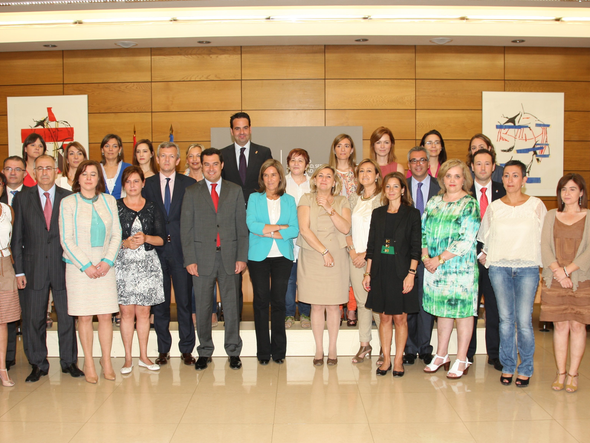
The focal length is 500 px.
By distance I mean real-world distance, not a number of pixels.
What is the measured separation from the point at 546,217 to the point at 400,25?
4167 millimetres

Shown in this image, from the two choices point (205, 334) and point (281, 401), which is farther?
point (205, 334)

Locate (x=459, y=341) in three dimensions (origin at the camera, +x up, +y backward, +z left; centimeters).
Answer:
(-101, -423, -138)

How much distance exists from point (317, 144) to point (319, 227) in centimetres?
352

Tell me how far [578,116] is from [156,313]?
7113 mm

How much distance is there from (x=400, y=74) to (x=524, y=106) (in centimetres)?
200

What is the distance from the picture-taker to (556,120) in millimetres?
7903

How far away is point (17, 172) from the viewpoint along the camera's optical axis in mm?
4506

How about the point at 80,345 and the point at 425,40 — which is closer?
the point at 80,345

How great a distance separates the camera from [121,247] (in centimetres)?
423

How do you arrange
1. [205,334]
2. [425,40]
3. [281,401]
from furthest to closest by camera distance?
[425,40] > [205,334] > [281,401]

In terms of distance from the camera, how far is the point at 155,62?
7695 millimetres

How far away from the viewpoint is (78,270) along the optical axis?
4011 mm

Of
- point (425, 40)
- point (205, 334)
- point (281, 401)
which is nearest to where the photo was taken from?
point (281, 401)

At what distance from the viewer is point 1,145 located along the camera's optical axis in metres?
7.89

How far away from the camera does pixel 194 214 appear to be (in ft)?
14.2

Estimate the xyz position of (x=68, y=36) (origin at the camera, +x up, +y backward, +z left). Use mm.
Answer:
(2639, -7145, 3235)

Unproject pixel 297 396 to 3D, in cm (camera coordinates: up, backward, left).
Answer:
(-132, -378, -1)

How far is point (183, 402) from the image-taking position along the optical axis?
3679mm

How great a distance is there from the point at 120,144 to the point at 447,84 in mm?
5184

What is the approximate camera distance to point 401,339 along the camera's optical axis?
165 inches

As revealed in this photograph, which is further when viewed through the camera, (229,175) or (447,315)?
(229,175)

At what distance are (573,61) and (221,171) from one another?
244 inches
